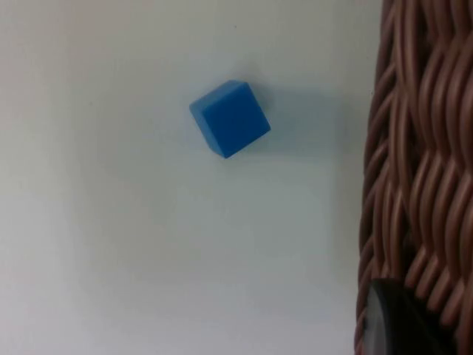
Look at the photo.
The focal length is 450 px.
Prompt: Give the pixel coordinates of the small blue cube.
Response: [230, 117]

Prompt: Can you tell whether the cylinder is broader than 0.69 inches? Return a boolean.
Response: not in the image

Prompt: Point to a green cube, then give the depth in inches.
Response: not in frame

